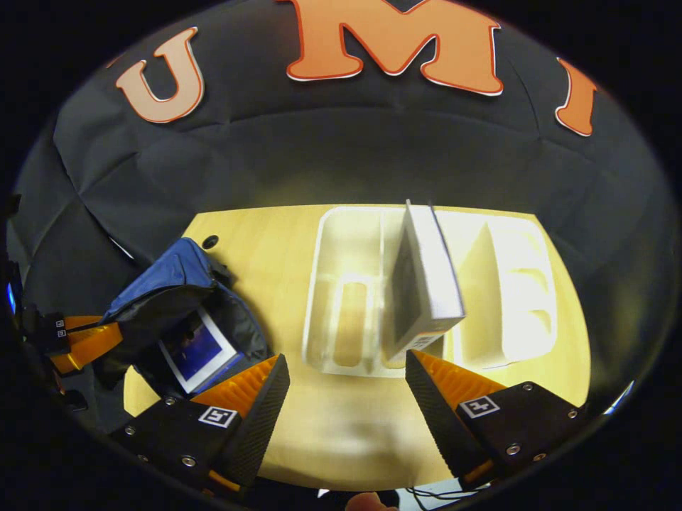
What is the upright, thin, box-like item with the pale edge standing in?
It is standing in the cream-coloured organizer with compartments.
Find the difference in distance from the camera, point x=268, y=223 versus point x=326, y=408. Answer in cm.
29.9 centimeters.
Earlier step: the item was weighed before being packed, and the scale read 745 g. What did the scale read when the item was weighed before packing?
The scale read 745 g.
Find the depth of the spot at pixel x=196, y=351. Answer in cm.
31.0 centimeters.
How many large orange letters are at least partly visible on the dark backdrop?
There are three large orange letters at least partly visible.
Which has the larger distance to the camera, point x=226, y=368 or point x=462, y=162?
Point x=462, y=162.
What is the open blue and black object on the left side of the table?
It is an open bag.
Please verify whether the lens is less than 20 centimeters from the spot at pixel x=342, y=312.
No.
